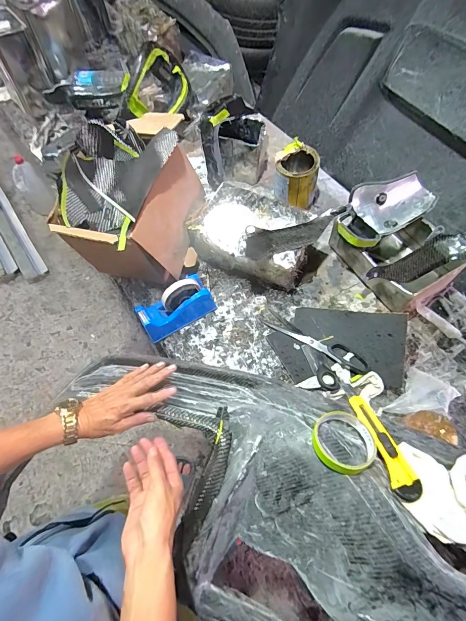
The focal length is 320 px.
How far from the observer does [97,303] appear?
63.00 inches

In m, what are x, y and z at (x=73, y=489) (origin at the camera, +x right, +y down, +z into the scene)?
(-0.637, 0.714, 1.258)

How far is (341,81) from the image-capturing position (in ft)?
4.376

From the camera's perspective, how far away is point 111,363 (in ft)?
2.106

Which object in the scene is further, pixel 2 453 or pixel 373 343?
pixel 373 343

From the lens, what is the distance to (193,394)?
525 mm

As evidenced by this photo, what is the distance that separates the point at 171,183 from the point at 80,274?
1244mm

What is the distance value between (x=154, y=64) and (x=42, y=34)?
1.929ft

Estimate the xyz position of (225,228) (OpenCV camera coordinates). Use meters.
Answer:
(-0.017, -0.179, 0.691)

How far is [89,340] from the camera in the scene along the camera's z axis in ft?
5.033

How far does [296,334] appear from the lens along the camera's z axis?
684mm

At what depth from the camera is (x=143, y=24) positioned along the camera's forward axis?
101.8 centimetres

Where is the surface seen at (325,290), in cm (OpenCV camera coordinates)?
(21.7, -4.7, 74.0)

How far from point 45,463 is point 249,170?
1.363 meters

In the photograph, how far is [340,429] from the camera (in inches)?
19.18

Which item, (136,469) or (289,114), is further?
(289,114)

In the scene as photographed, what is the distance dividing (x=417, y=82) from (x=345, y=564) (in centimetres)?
144.6

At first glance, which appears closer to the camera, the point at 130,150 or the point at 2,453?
the point at 2,453

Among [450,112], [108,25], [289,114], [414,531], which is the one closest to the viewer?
[414,531]

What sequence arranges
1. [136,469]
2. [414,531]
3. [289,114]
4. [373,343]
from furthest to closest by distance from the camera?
[289,114]
[373,343]
[136,469]
[414,531]

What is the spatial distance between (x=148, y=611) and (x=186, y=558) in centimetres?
10.2

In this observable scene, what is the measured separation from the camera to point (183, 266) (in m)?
0.734

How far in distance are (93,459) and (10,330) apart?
2.547 feet
